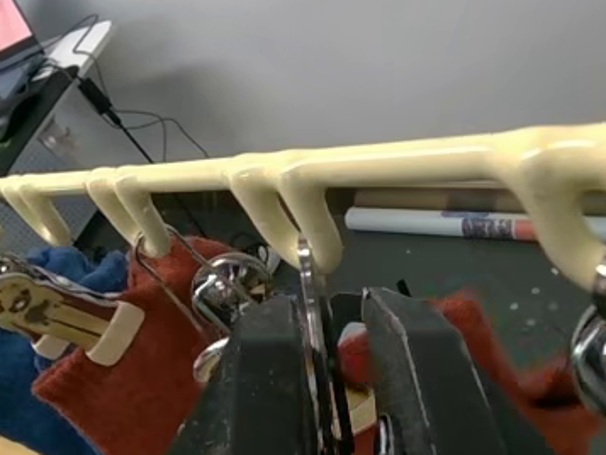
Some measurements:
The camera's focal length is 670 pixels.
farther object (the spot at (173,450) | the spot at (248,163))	spot at (248,163)
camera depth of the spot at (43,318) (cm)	15
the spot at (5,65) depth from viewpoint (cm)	127
